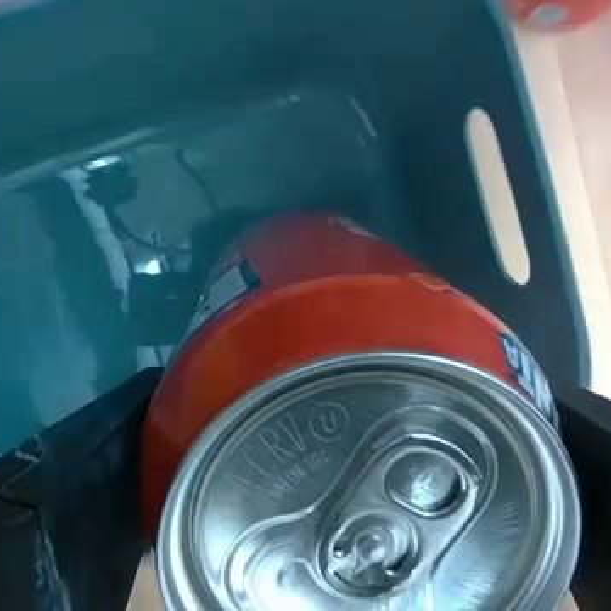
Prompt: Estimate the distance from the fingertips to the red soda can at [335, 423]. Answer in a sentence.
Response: It measures 1.8 inches.

